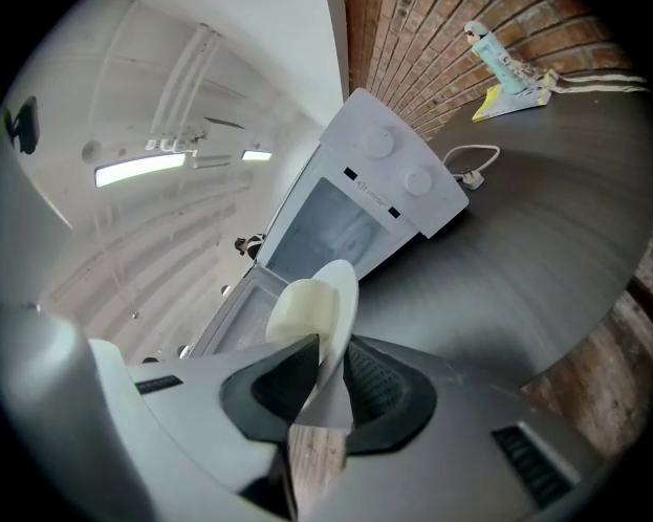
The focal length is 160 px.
What depth does the camera see the food located at column 299, row 311 at? No need to be exact. Tell me briefly.
Answer:
Depth: 11cm.
From the camera, how far is the surface at column 378, row 276? No need to be exact. Answer in a sentence.
Answer:
Its depth is about 35cm.
For this image, is the surface at column 251, row 229 less than 200cm away from the camera?
Answer:
nope
Report the depth value at the surface at column 414, row 178. No need to be exact. Answer in a sentence.
Answer:
I'd say 19cm.
